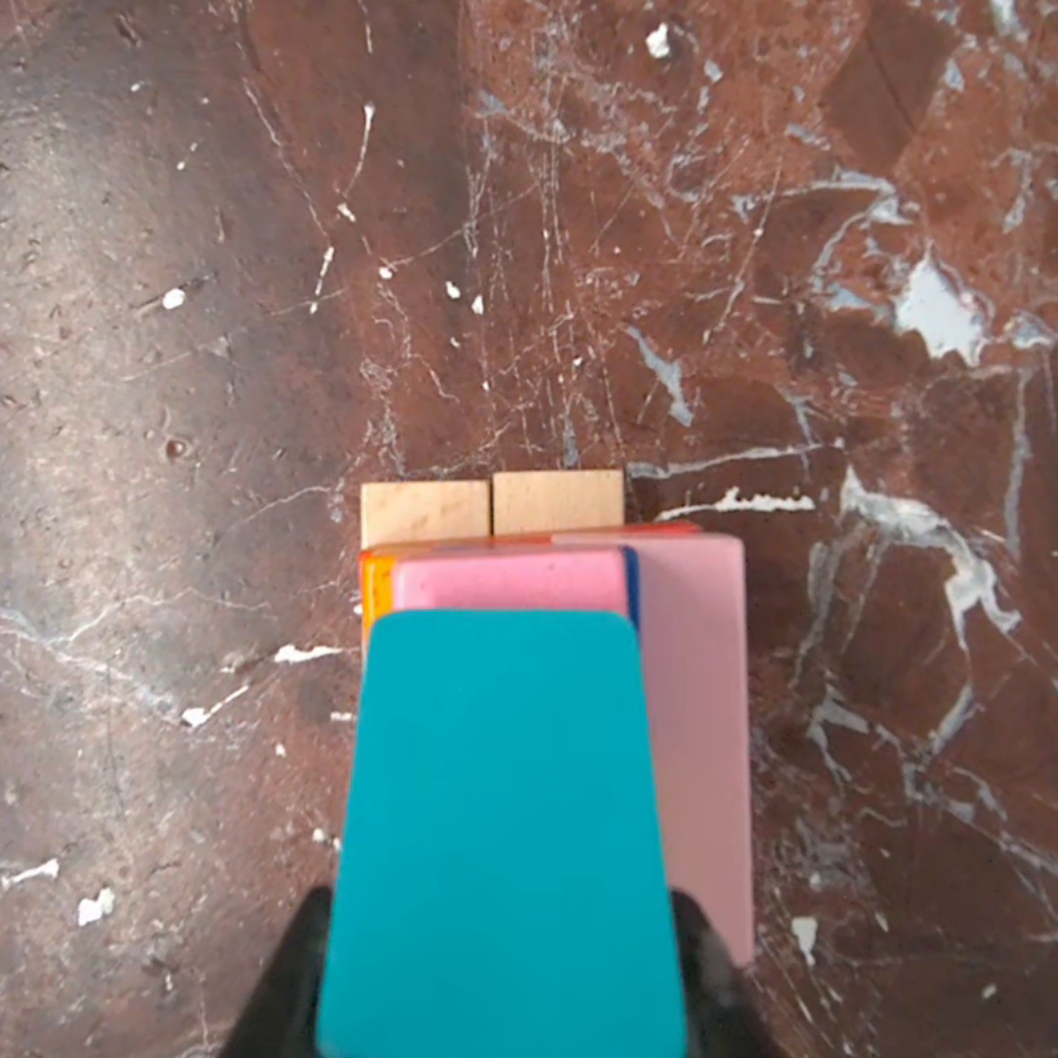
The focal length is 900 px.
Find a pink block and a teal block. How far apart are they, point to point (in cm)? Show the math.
Pink block: pixel (584, 564), depth: about 12.9 cm
Teal block: pixel (505, 1014), depth: about 7.4 cm
Difference in the image plane: about 2.9 cm
Depth difference = 12.9 - 7.4 = 5.5 cm
Straight-line distance = sqrt(difference in the image plane^2 + depth difference^2) = sqrt(2.9^2 + 5.5^2) = 6.2 cm
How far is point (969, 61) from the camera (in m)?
0.187
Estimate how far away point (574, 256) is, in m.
0.188
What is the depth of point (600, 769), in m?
0.091
